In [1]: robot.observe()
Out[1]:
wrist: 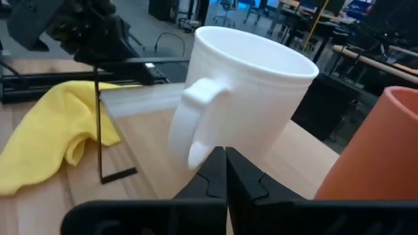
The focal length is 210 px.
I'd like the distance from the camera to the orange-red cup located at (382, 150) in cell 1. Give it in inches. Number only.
3.2
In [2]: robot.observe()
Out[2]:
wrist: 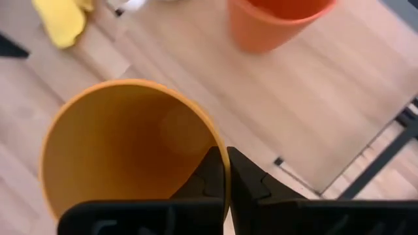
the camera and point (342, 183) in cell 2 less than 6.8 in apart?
no
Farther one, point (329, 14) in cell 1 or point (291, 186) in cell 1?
point (329, 14) in cell 1
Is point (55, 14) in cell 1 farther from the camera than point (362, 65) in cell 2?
no
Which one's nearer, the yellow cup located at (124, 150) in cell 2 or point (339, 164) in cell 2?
yellow cup located at (124, 150) in cell 2
